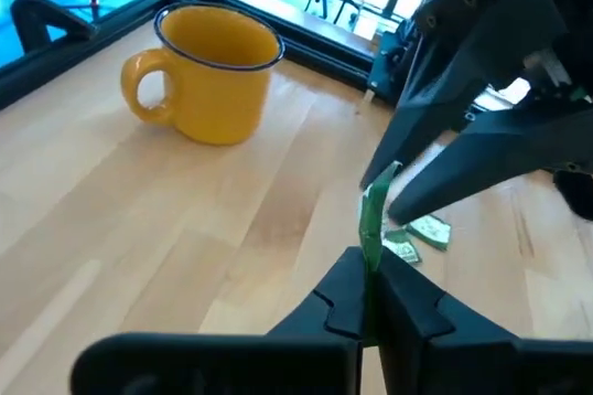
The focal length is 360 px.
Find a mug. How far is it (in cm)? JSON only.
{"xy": [222, 34], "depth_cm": 35.1}
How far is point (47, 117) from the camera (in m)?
0.32
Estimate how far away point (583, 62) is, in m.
0.12
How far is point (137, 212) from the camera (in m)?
0.29
